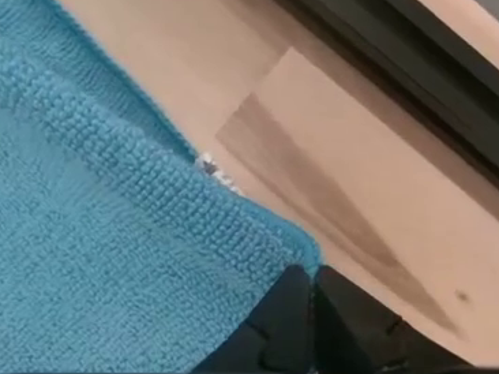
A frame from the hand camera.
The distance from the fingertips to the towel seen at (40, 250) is 8.3 cm.
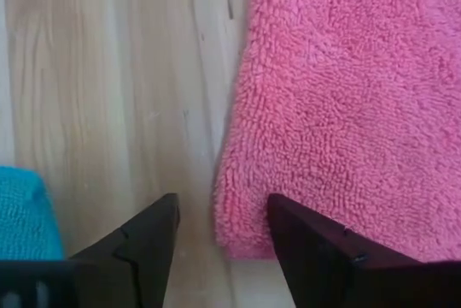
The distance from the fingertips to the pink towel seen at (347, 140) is 5.6 cm.
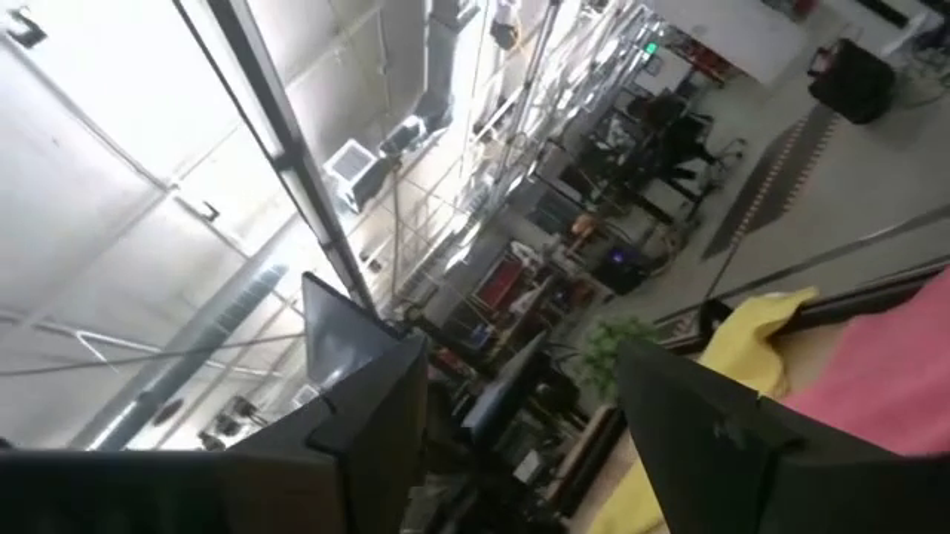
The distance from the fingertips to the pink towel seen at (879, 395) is 38.8 cm.
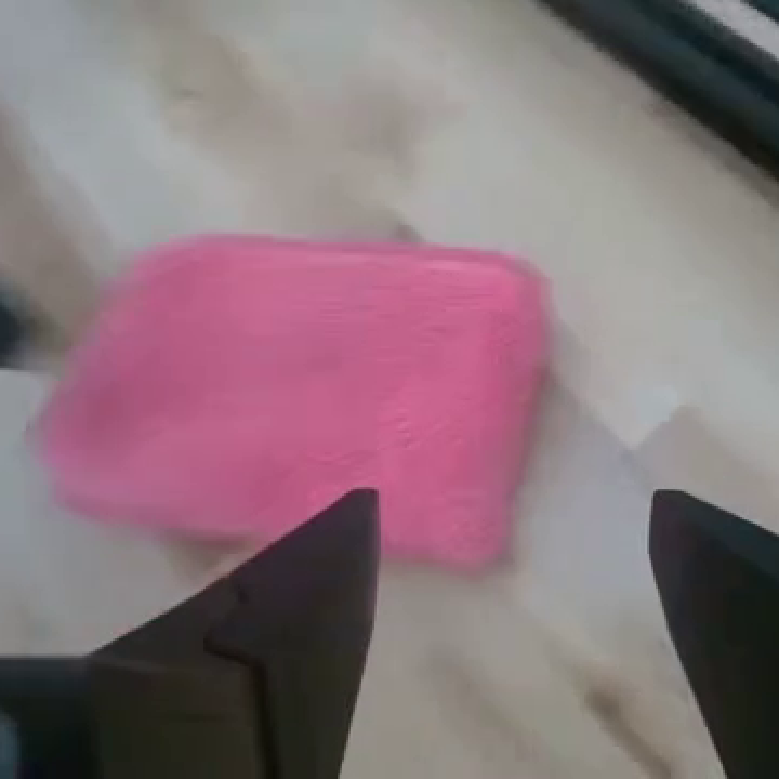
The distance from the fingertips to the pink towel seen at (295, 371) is 11.6 cm.
